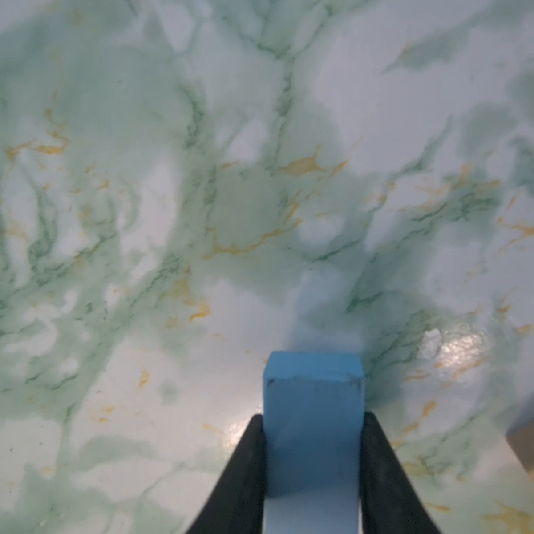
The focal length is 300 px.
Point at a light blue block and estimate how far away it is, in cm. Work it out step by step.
Position in the image: (313, 384)
Opposite edges: (266, 442), (359, 443)
Apparent size = sqrt((359 - 266)^2 + (443 - 442)^2) = 93 px
True size ≈ 2.4 cm
Distance from the camera = focal length * true size / apparent size = 300 * 2.4 / 93 = 7.7 cm
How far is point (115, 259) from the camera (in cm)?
11.1
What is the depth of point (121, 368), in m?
0.118
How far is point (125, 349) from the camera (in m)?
0.116
